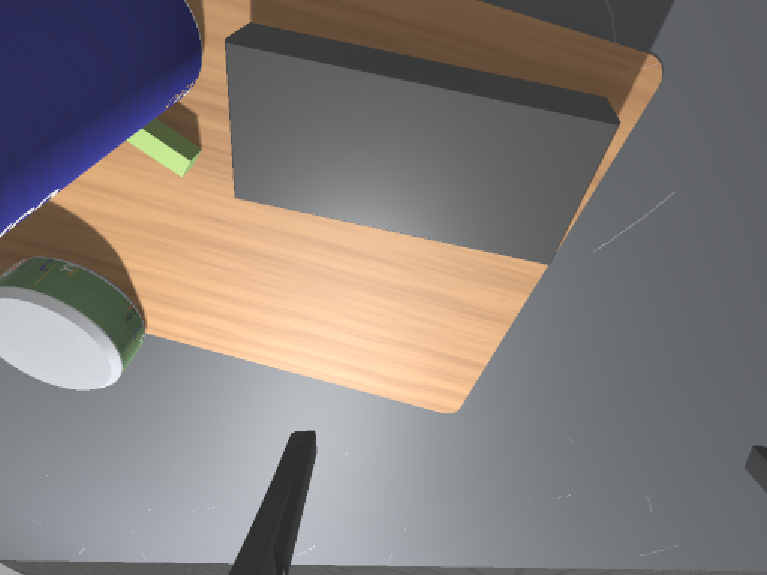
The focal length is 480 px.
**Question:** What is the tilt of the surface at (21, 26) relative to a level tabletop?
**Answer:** 90°.

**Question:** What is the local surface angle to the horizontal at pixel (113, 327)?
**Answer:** 90°.

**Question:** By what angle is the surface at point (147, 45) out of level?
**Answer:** 90°.

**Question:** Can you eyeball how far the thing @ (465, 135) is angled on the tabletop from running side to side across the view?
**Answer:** 9°.

